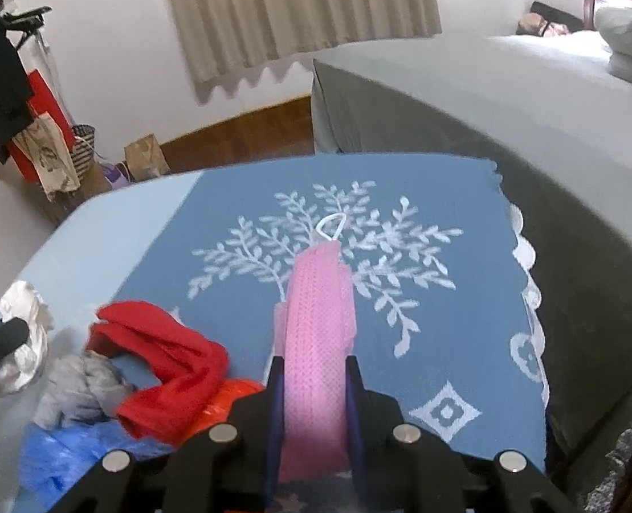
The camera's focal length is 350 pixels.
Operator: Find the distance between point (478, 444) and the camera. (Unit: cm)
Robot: approximately 13.2cm
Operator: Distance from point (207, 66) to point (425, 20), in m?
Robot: approximately 1.348m
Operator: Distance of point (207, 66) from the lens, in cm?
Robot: approximately 168.2cm
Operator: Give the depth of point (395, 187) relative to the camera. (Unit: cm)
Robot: approximately 30.6cm
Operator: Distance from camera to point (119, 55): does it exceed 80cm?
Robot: yep
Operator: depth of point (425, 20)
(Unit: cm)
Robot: approximately 173.7cm
